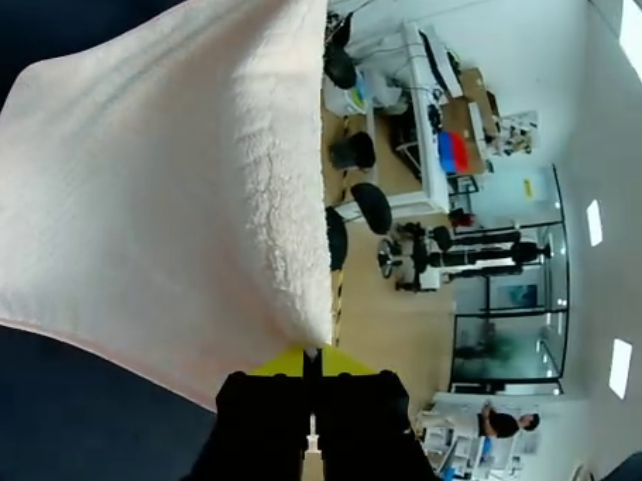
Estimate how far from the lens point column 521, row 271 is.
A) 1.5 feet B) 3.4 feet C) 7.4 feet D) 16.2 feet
C)
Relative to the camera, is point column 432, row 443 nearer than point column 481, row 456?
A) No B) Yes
A)
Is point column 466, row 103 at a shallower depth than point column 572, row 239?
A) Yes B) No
A)
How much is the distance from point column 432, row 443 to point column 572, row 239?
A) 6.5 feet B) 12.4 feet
B)
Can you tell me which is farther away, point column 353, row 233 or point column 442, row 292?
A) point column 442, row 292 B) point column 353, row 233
A)
